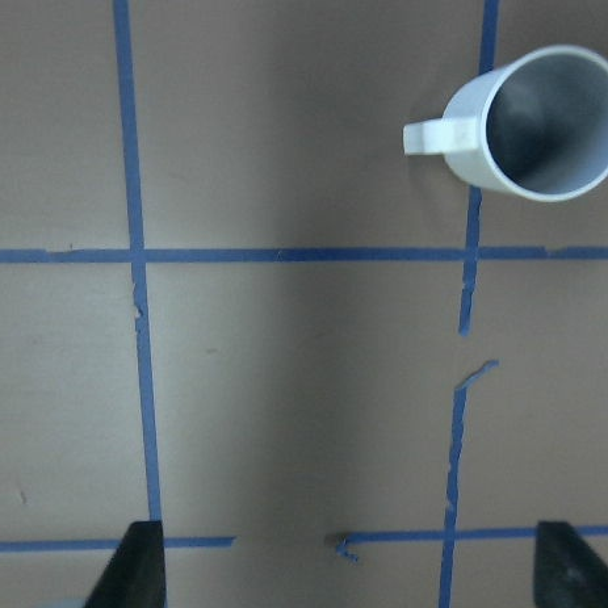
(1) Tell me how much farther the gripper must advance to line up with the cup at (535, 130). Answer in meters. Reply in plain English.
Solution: The along-axis distance from the fingertips to the cup at (535, 130) works out to 0.278 meters.
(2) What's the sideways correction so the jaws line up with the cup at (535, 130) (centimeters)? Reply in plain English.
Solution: To line the gripper up with the cup at (535, 130), it needs to move 15.2 centimeters right.
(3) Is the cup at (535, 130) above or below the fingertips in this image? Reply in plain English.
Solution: The cup at (535, 130) appears above the fingertips in the image.
